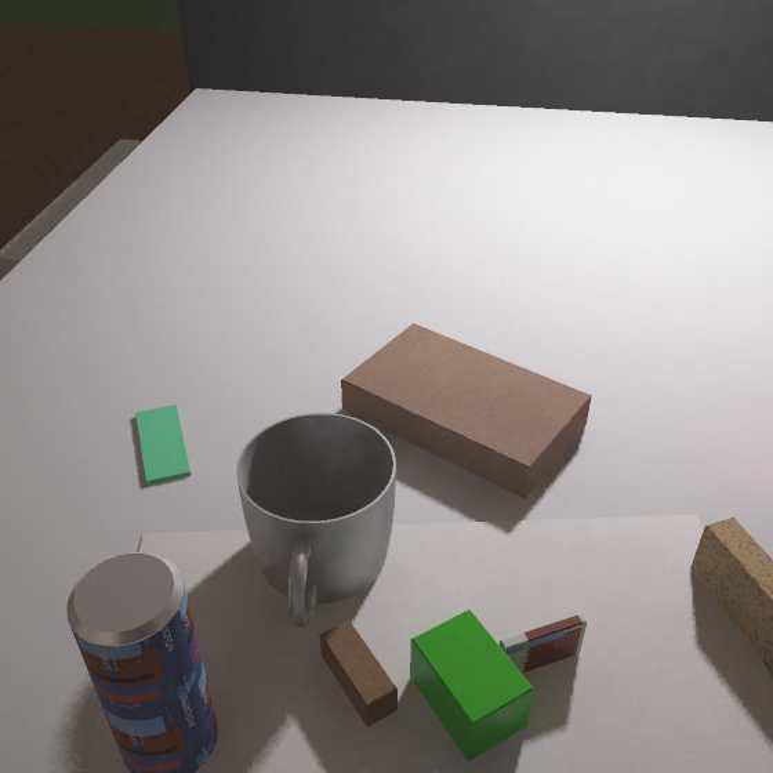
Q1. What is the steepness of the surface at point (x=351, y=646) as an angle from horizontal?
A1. About 0°

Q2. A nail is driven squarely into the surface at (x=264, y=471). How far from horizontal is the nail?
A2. About 3°

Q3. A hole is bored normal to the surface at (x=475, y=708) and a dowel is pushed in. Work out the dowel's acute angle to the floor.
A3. About 90°

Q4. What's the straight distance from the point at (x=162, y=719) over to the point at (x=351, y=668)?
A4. About 0.113 m

